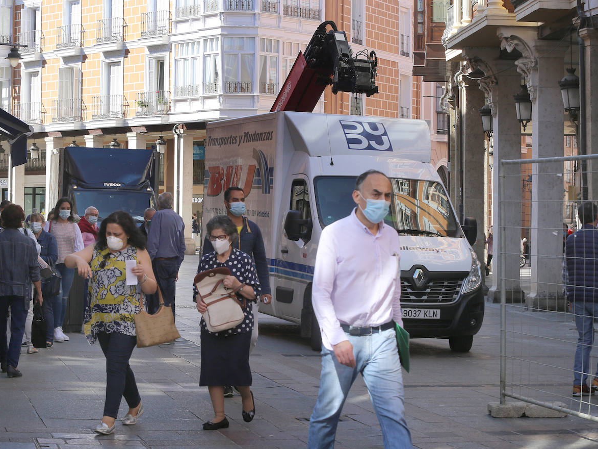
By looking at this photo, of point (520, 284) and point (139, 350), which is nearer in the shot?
point (520, 284)

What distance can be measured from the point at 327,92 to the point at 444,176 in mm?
13893

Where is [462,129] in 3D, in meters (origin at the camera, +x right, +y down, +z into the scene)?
(4.37, -2.52, 25.82)

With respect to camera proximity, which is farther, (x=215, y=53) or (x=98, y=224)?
(x=215, y=53)

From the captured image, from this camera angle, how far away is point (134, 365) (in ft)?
35.6

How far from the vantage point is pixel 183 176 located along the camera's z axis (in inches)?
1854

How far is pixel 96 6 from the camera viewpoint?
51.1 meters

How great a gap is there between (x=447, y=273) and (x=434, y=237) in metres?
0.67

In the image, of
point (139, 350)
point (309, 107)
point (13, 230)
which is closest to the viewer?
point (13, 230)

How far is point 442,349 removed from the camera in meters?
13.6

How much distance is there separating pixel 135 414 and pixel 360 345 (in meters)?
2.83

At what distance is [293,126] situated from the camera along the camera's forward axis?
13437 millimetres

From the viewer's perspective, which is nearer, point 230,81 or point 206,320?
point 206,320

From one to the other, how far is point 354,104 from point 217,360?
38.6 metres

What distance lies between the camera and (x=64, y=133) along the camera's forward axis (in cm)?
5215

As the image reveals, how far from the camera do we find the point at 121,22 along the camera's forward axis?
4987cm

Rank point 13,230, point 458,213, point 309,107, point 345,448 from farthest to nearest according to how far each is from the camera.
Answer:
1. point 458,213
2. point 309,107
3. point 13,230
4. point 345,448

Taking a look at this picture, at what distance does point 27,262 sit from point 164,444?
3798mm

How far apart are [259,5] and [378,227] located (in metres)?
39.6

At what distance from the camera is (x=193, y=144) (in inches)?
1951

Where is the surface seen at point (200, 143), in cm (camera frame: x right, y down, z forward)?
(-505, -416, 4943)

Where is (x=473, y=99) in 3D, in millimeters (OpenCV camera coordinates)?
(4652, -3330, 25738)

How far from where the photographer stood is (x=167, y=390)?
30.3 feet
